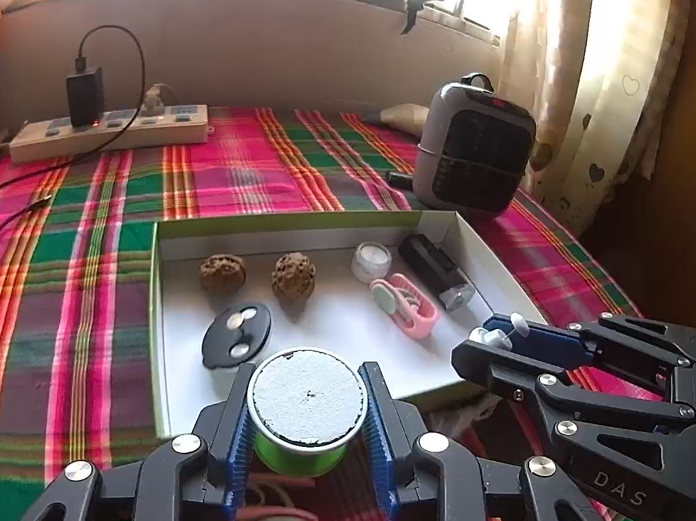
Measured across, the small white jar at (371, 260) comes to 2.7 centimeters.
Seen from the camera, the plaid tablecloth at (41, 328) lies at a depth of 18.5 centimeters.
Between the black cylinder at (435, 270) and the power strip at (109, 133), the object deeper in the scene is the power strip.
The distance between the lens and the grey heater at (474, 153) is 30.9 centimeters.
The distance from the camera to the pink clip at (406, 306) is 22.4 centimeters.
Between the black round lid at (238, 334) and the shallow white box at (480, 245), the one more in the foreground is the black round lid.
